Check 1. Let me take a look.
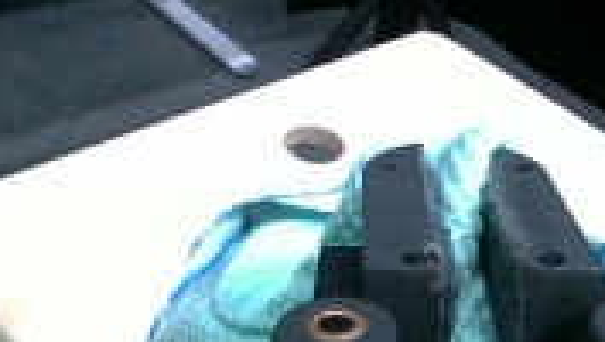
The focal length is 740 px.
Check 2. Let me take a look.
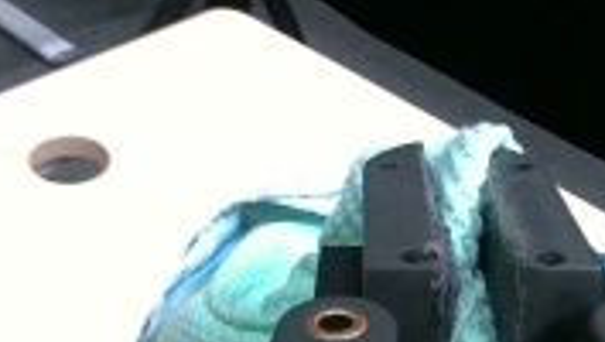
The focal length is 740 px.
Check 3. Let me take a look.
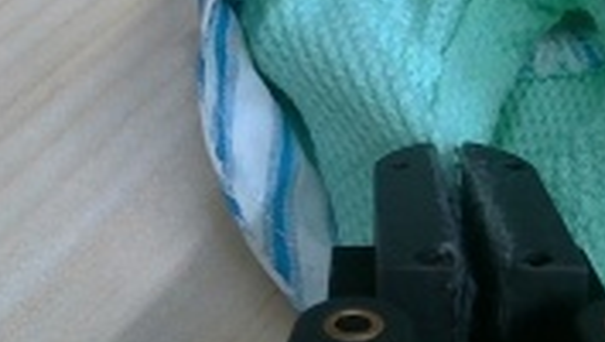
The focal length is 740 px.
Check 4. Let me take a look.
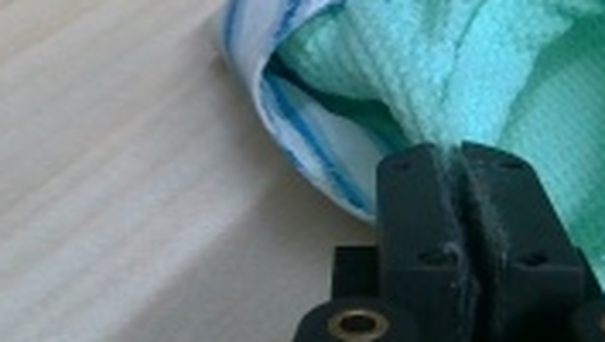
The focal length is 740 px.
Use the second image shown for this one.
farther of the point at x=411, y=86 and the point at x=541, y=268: the point at x=411, y=86
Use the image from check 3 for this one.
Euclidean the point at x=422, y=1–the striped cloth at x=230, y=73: 35 mm
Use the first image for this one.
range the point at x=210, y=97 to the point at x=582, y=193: 1297 mm
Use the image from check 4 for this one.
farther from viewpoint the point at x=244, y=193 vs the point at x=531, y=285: the point at x=244, y=193
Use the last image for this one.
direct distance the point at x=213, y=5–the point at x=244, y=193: 43 mm
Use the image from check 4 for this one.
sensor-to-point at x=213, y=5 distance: 156 mm
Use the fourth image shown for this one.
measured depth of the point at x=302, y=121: 123 mm
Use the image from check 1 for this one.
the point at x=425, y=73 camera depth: 714 mm
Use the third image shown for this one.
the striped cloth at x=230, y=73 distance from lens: 128 mm
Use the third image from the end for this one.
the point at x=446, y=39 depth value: 1511 mm
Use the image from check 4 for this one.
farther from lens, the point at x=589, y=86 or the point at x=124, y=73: the point at x=124, y=73
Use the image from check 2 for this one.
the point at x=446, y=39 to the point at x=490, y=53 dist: 104 mm
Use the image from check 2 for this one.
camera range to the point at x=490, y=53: 1453 mm
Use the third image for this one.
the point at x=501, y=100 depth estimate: 125 mm
